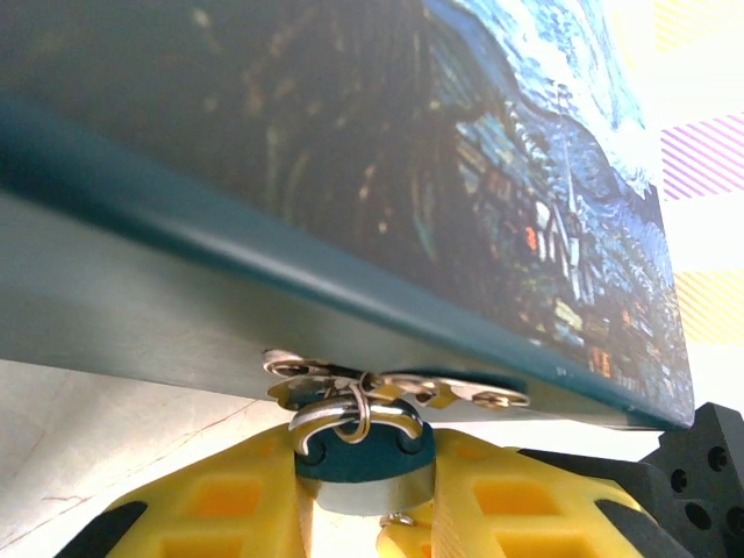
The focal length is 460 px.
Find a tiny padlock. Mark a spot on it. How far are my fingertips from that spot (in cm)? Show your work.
Where the fingertips would meet: at (369, 453), depth ≈ 9.3 cm
Tiny padlock: at (367, 470), depth ≈ 7.5 cm
Ahead = object depth - fingertip depth = 7.5 - 9.3 = -1.8 cm
Right of the fingertips ≈ 0.0 cm
Down from the fingertips ≈ -0.4 cm
Straight-line distance = sqrt(ahead^2 + right^2 + down^2) = sqrt((-1.8)^2 + 0.0^2 + (-0.4)^2) = 1.8 cm
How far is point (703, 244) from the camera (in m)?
0.534
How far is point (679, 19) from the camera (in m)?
0.533
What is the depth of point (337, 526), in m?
0.152
